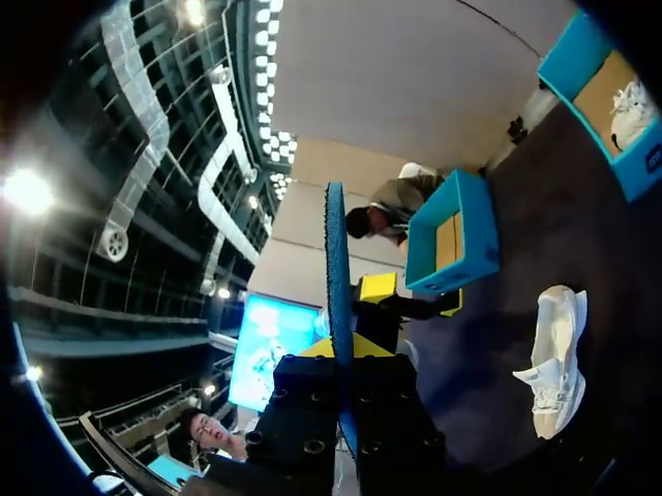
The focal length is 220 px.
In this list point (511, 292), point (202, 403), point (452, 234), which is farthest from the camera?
point (202, 403)

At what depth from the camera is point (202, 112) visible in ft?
12.49

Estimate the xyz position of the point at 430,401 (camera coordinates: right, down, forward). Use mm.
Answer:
(305, 530, 608)

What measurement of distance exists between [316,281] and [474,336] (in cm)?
174.3

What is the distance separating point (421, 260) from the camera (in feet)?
2.81

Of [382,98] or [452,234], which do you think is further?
[382,98]

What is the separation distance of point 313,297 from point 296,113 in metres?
1.59

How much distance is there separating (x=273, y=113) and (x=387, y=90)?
82.3 cm

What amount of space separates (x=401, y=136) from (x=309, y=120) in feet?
2.25

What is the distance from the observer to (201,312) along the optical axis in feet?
19.11

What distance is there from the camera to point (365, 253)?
8.033ft

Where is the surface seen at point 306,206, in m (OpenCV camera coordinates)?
(-0.460, -0.566, 2.500)

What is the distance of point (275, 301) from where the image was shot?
5.960 ft

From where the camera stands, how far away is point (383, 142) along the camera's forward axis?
4.842ft

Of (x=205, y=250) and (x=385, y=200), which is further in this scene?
(x=205, y=250)

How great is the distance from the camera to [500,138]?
1228mm

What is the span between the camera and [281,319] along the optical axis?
1.77 m

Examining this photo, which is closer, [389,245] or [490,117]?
[490,117]

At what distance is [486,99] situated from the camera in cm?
98.4

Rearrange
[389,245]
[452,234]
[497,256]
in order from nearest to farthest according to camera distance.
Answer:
1. [497,256]
2. [452,234]
3. [389,245]

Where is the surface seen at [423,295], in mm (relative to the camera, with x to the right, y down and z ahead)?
(347, 182, 918)

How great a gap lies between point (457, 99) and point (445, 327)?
140.9cm

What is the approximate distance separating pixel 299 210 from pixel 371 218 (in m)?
1.33
